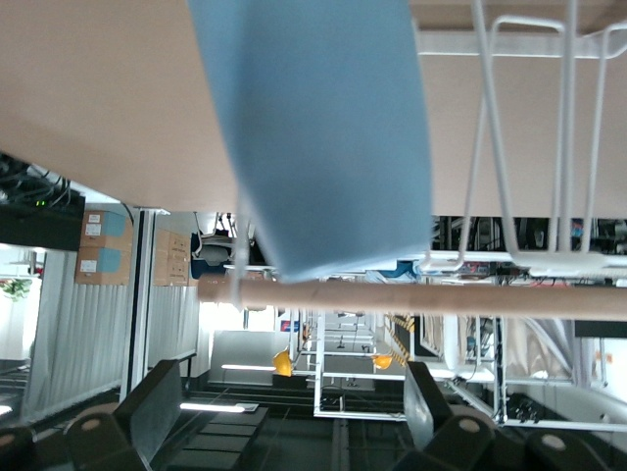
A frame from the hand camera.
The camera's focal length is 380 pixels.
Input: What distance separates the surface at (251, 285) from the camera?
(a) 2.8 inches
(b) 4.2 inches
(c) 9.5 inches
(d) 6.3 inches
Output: d
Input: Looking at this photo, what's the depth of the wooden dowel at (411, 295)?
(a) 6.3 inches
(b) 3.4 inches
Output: a
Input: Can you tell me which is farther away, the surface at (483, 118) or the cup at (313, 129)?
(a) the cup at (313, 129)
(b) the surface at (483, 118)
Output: b
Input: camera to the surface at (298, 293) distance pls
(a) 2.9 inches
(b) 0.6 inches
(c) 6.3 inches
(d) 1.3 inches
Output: c
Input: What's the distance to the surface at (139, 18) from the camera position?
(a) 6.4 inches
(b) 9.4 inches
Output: b
